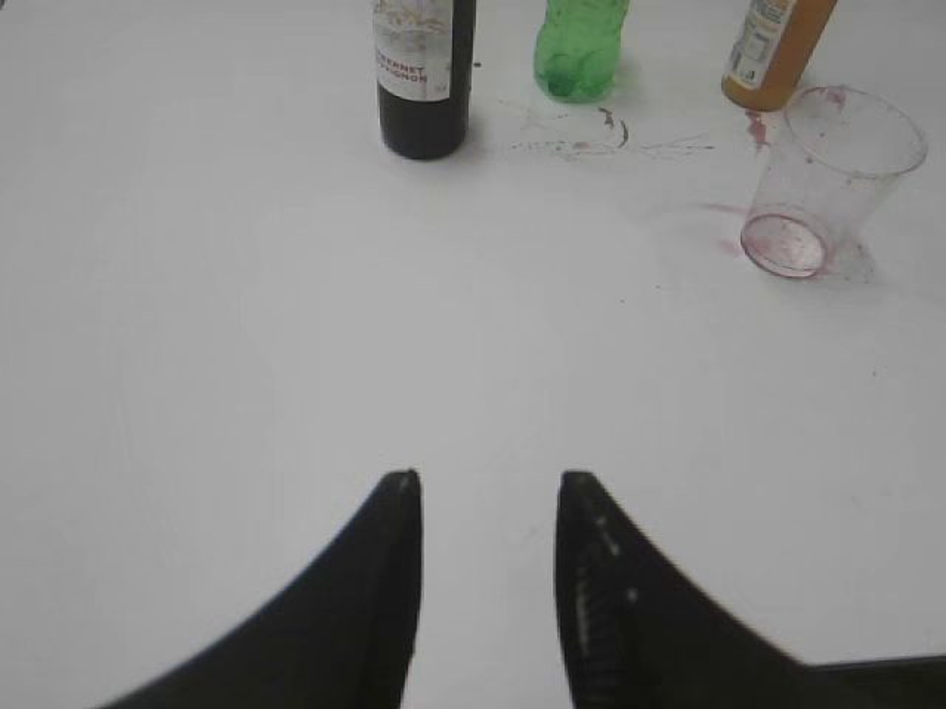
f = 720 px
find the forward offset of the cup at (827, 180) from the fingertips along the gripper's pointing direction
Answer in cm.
30.7 cm

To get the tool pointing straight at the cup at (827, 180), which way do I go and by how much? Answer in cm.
right: 18.9 cm, up: 1.1 cm

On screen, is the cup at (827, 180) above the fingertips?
yes

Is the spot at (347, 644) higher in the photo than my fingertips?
no

